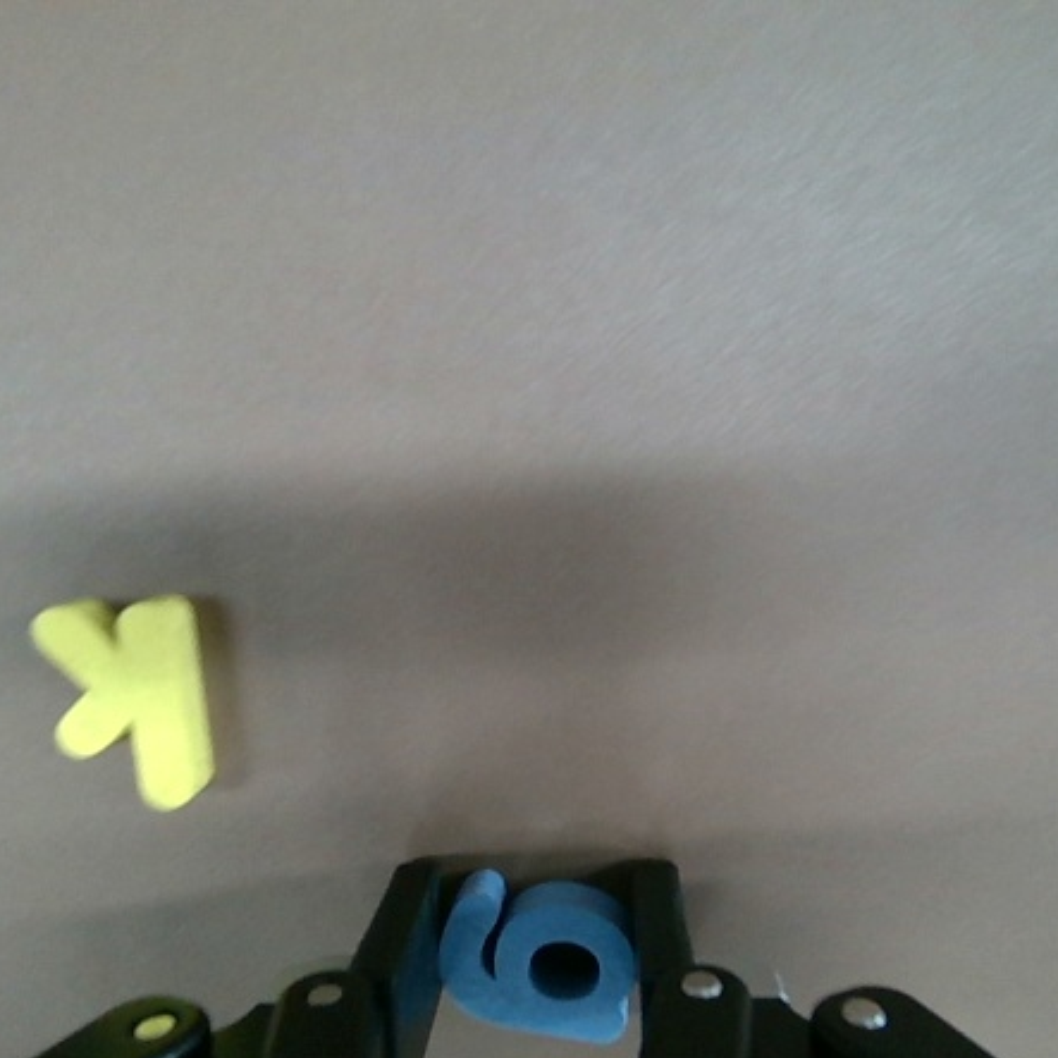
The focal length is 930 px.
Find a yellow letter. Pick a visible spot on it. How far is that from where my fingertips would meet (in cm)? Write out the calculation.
Where the fingertips would meet: pixel (534, 913), depth ~ 16.4 cm
Yellow letter: pixel (137, 662), depth ~ 14.2 cm
Forward = object depth - fingertip depth = 14.2 - 16.4 = -2.2 cm
Right of the fingertips ~ -6.0 cm
Down from the fingertips ~ -4.6 cm
Total distance = sqrt(forward**2 + right**2 + down**2) = sqrt((-2.2)**2 + (-6.0)**2 + (-4.6)**2) = 7.9 cm
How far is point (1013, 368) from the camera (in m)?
0.140
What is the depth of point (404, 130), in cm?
13.5
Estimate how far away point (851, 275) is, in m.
0.138
